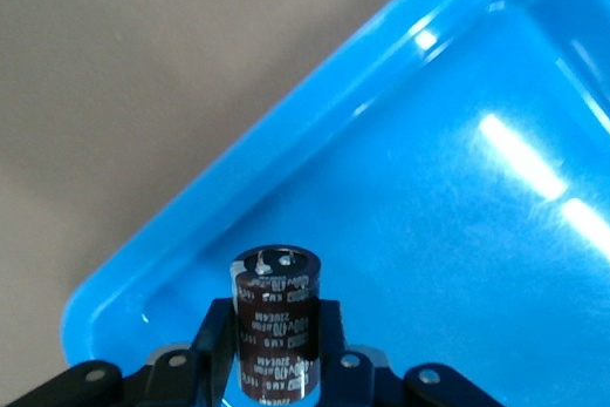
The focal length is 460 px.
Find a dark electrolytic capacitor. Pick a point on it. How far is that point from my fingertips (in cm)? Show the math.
Where the fingertips would meet: pixel (274, 342), depth ≈ 16.4 cm
Dark electrolytic capacitor: pixel (274, 277), depth ≈ 13.9 cm
Forward = object depth − fingertip depth = 13.9 − 16.4 = -2.5 cm
Right of the fingertips ≈ 0.1 cm
Down from the fingertips ≈ -3.0 cm
Total distance = √(forward² + right² + down²) = √((-2.5)² + 0.1² + (-3.0)²) = 3.9 cm
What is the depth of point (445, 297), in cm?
19.7
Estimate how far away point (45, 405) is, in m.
0.098
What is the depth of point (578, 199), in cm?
18.0
